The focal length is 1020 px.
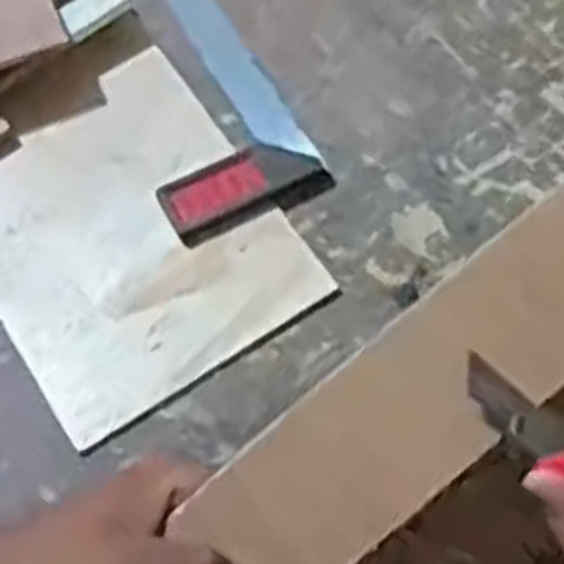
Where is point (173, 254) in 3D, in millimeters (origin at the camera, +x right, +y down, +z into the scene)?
(-79, -20, 736)

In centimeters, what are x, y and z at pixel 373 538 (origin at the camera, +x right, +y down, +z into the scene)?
(3.6, 10.2, 42.7)

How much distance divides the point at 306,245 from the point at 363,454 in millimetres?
339

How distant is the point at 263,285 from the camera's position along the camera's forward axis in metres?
0.737

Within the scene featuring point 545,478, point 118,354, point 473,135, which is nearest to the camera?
point 545,478

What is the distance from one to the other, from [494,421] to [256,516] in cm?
10.4

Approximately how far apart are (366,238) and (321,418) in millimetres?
344

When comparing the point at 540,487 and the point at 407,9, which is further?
the point at 407,9

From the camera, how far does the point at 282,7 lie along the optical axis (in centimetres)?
84.2

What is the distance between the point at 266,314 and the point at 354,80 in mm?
213

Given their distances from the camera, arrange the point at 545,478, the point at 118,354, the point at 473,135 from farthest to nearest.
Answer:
1. the point at 473,135
2. the point at 118,354
3. the point at 545,478

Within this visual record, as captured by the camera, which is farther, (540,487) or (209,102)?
(209,102)

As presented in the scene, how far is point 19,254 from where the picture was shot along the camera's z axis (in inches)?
29.09

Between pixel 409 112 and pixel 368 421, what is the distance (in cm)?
42.8

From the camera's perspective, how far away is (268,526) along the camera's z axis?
0.426 meters

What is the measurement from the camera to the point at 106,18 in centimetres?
77.5

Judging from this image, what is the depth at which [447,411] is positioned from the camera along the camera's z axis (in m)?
0.426

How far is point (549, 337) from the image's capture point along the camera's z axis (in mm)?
437

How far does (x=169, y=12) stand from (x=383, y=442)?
50.3cm

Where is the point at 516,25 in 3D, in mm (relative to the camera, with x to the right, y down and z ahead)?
(193, -212, 842)

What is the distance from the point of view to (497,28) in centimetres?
83.9

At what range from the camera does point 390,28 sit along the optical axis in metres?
0.835

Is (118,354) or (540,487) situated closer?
(540,487)
